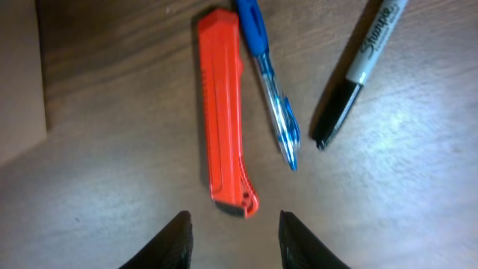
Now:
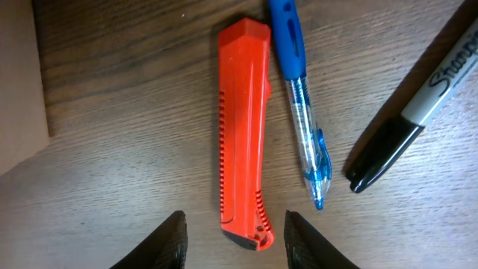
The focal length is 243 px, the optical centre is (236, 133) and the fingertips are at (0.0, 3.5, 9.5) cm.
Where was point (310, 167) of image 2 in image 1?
[281, 131]
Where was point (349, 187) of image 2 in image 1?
[316, 148]
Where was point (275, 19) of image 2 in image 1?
[240, 7]
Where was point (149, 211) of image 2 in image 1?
[142, 196]
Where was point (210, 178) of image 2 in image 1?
[198, 155]
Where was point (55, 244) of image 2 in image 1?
[49, 247]
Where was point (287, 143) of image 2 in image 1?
[260, 113]
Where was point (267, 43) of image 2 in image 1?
[236, 27]
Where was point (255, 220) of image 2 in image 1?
[241, 188]
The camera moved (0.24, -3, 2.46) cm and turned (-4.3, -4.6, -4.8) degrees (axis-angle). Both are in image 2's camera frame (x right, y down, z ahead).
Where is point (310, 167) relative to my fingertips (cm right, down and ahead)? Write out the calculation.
In image 1: (281, 131)
Lens distortion: small
Without the rotation = (281, 131) rotated by (4.3, 4.6, 4.8) degrees = (302, 117)
Disparity in y = 117 - 167 = -50 px
Pixels from centre = 117 - 133 = -16 px
Depth = (focal length * move down - pixels from centre * move ahead) / disparity = (243 * (-3) - (-16) * 2.46) / (-50) = (-729 - (-39.36)) / (-50) = -689.64 / (-50) = 13.8 cm
Right of the camera = (x - centre x) * depth / focal length = (310 - 236) * 13.8 / 243 = 4.2 cm
Down from the camera = (y - centre y) * depth / focal length = (167 - 133) * 13.8 / 243 = 1.9 cm
Offset = (right, down, depth) - fingertips = (4.2, 1.9, 13.8) - (0.0, 3.5, 9.5) = (4.2, -1.6, 4.3) cm
Would the fingertips close on that exact spot? no
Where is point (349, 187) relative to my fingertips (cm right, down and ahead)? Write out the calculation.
In image 1: (316, 148)
Lens distortion: small
Without the rotation = (316, 148) rotated by (4.3, 4.6, 4.8) degrees = (337, 138)
Disparity in y = 138 - 187 = -49 px
Pixels from centre = 138 - 133 = 5 px
Depth = (focal length * move down - pixels from centre * move ahead) / disparity = (243 * (-3) - 5 * 2.46) / (-49) = (-729 - 12.3) / (-49) = -741.3 / (-49) = 15.1 cm
Right of the camera = (x - centre x) * depth / focal length = (349 - 236) * 15.1 / 243 = 7.0 cm
Down from the camera = (y - centre y) * depth / focal length = (187 - 133) * 15.1 / 243 = 3.4 cm
Offset = (right, down, depth) - fingertips = (7.0, 3.4, 15.1) - (0.0, 3.5, 9.5) = (7.0, -0.1, 5.6) cm
Would the fingertips close on that exact spot? no
